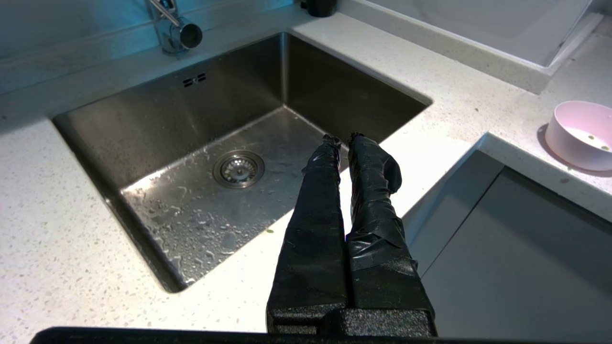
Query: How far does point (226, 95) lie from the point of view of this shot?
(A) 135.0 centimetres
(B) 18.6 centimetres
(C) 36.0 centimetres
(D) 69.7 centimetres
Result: D
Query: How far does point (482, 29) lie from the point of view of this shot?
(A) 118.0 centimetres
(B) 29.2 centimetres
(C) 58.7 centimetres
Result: C
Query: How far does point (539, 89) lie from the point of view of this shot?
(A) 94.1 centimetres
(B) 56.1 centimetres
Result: B
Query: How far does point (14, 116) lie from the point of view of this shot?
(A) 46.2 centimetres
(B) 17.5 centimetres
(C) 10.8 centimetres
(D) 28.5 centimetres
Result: A
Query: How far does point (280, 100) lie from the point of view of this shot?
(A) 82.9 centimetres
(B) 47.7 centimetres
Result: A
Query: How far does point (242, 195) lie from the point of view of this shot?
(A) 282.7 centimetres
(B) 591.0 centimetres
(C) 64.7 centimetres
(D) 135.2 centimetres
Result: C
